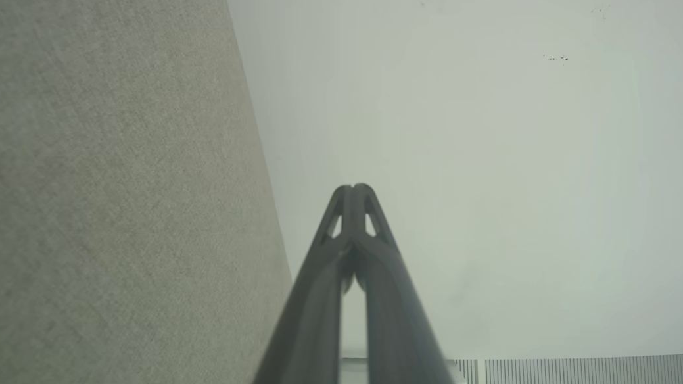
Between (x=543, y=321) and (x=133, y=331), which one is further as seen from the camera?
(x=543, y=321)

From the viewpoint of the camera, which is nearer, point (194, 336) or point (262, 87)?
point (194, 336)

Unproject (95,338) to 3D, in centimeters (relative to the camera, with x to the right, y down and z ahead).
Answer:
(-12.9, 7.7, 17.7)

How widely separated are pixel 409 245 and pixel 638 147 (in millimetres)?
568

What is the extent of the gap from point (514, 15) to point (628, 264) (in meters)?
0.74

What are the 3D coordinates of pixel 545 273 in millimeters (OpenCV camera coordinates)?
(559, 227, 846)

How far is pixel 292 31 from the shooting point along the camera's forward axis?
533 mm

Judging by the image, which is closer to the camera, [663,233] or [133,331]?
[133,331]

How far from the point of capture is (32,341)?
0.475 ft

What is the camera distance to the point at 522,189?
718 mm

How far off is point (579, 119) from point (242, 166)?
0.65 metres

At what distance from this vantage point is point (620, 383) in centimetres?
106.1

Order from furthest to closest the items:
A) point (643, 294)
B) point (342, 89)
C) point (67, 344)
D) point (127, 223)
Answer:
1. point (643, 294)
2. point (342, 89)
3. point (127, 223)
4. point (67, 344)

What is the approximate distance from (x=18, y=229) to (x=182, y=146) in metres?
0.12

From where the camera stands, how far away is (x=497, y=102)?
0.59 m

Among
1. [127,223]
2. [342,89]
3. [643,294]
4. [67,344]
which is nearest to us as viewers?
[67,344]

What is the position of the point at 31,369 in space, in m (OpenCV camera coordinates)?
(-0.135, 0.078, 0.146)

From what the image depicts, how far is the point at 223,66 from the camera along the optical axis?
301 mm

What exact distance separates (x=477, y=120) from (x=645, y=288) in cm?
74.9

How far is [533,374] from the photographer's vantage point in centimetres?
112.4

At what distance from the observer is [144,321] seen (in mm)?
211

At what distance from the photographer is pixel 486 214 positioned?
77.2 cm

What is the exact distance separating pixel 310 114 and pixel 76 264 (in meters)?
0.51
